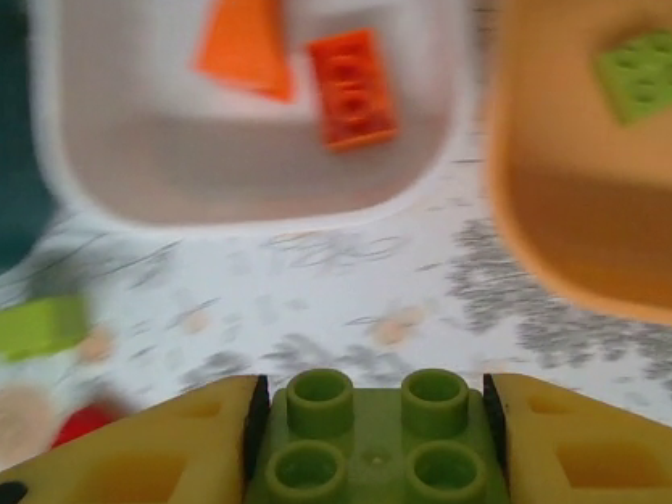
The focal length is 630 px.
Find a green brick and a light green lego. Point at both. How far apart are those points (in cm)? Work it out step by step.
Green brick: at (647, 73), depth ≈ 26.1 cm
Light green lego: at (377, 491), depth ≈ 7.5 cm
Offset across the image ≈ 14.0 cm
Depth offset = 26.1 - 7.5 = 18.6 cm
Total distance = sqrt(offset across the image^2 + depth offset^2) = sqrt(14.0^2 + 18.6^2) = 23.3 cm
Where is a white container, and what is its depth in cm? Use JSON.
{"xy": [250, 187], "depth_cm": 29.0}
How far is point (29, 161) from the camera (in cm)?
27.1
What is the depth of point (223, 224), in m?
0.226
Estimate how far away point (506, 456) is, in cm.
7.8
